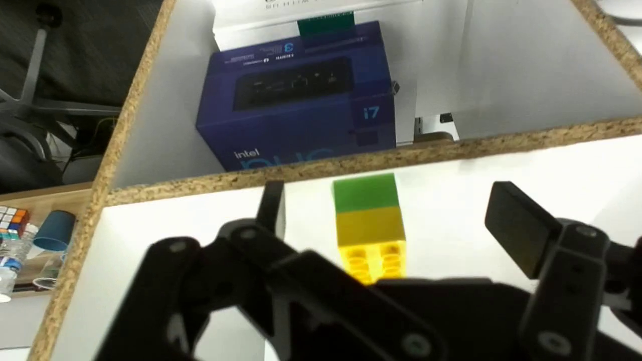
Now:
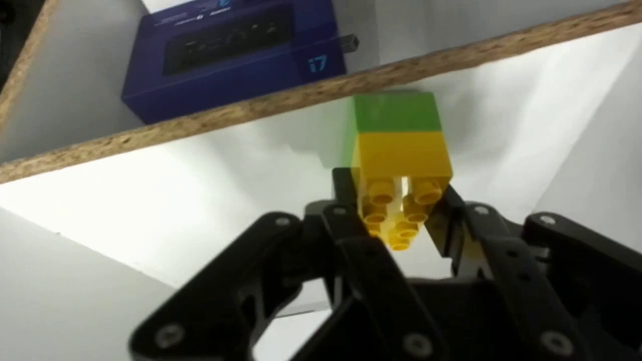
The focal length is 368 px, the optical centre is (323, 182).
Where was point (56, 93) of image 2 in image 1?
[155, 125]
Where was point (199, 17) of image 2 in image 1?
[266, 60]
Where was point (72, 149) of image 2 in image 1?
[187, 182]
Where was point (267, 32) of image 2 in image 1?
[327, 81]
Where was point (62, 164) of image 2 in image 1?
[178, 195]
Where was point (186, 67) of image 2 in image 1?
[254, 105]
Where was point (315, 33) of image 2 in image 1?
[371, 87]
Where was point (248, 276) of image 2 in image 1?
on the gripper
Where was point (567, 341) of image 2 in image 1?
on the gripper
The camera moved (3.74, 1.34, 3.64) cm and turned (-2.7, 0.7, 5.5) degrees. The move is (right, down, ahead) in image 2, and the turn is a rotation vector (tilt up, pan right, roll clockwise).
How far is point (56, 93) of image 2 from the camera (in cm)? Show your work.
Same point in image 1: (155, 125)
Lens distortion: small
With the camera's turn undone = (155, 125) rotated by (2.7, -0.7, -5.5) degrees = (143, 124)
Parallax in x = 143 - 56 = 87 px
Pixels from centre = 143 - 323 = -180 px
Depth = (focal length * move right - pixels from centre * move ahead) / parallax = (368 * 3.74 - (-180) * 3.64) / 87 = (1376.32 - (-655.2)) / 87 = 2031.52 / 87 = 23.4 cm
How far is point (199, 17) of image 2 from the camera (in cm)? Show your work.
Same point in image 1: (266, 60)
Lens distortion: small
With the camera's turn undone = (266, 60) rotated by (2.7, -0.7, -5.5) degrees = (248, 47)
Parallax in x = 248 - 199 = 49 px
Pixels from centre = 248 - 323 = -75 px
Depth = (focal length * move right - pixels from centre * move ahead) / parallax = (368 * 3.74 - (-75) * 3.64) / 49 = (1376.32 - (-273)) / 49 = 1649.32 / 49 = 33.7 cm
